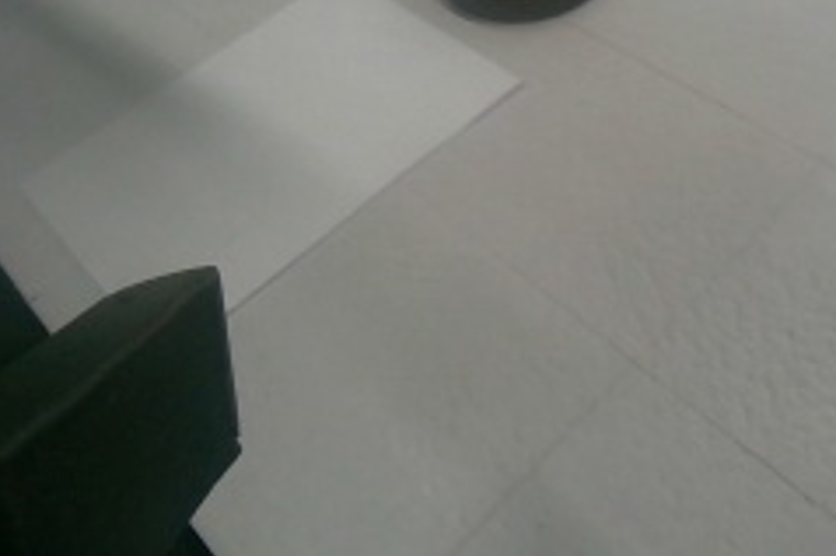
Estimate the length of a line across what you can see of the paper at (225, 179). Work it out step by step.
Physical size ≈ 14.6 cm
Opposite edges: (86, 272), (441, 35)
Apparent size = sqrt((441 - 86)^2 + (272 - 35)^2) = 427 px
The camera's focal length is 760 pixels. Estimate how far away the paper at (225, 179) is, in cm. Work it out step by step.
Distance from the camera = focal length * physical size / apparent size = 760 * 14.6 / 427 = 26.0 cm
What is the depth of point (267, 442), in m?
0.203
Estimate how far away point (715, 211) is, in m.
0.231
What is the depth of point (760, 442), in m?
0.190
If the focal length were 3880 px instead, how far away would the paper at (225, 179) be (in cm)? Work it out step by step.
Distance from the camera = focal length * physical size / apparent size = 3880 * 14.6 / 427 = 132.7 cm
